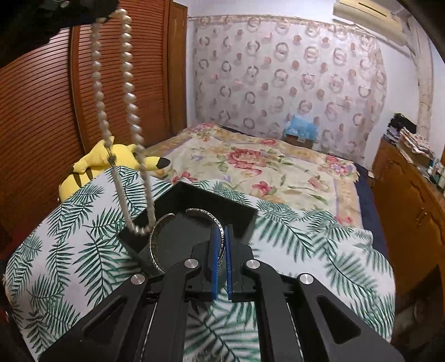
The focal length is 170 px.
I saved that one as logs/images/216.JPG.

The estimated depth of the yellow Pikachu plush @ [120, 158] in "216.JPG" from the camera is 24 in.
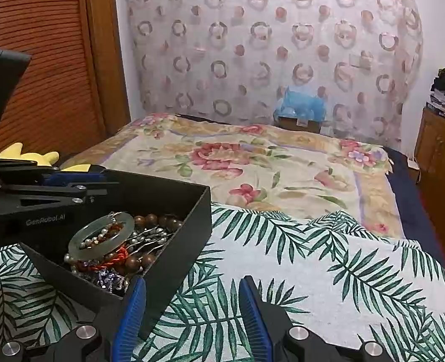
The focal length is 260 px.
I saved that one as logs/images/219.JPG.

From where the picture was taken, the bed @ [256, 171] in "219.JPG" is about 38 in away.
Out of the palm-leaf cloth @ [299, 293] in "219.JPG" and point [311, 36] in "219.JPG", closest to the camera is the palm-leaf cloth @ [299, 293] in "219.JPG".
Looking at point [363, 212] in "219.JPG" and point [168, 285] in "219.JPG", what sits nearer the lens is point [168, 285] in "219.JPG".
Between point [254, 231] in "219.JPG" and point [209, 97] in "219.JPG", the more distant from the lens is point [209, 97] in "219.JPG".
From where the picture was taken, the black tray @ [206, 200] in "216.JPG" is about 10 in away.
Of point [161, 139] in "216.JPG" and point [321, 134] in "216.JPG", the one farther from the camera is point [321, 134] in "216.JPG".
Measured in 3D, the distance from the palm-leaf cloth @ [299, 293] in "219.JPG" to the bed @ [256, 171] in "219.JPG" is 31 in.
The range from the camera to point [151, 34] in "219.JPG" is 74 in.
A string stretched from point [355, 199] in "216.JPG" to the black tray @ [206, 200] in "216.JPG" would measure 36 in.
